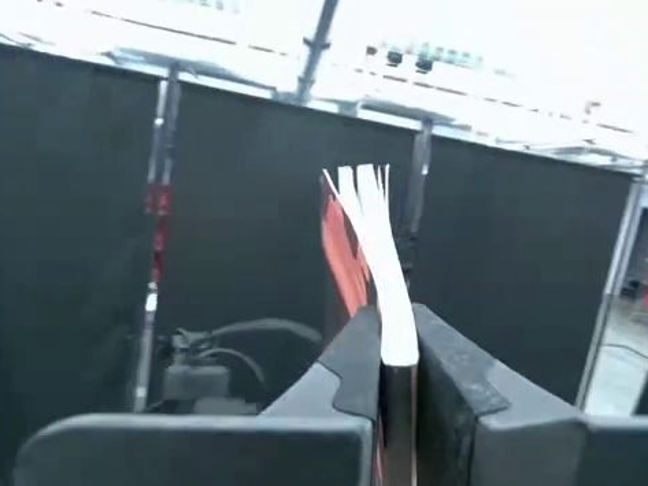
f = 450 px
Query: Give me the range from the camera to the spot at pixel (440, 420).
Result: 7.1 centimeters
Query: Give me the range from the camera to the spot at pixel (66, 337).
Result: 145.3 centimeters
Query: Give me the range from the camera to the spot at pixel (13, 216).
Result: 137.4 centimeters
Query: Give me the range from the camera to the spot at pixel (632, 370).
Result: 367.3 centimeters
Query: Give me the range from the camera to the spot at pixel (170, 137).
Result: 140.8 centimeters
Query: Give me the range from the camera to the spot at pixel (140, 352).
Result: 148.9 centimeters
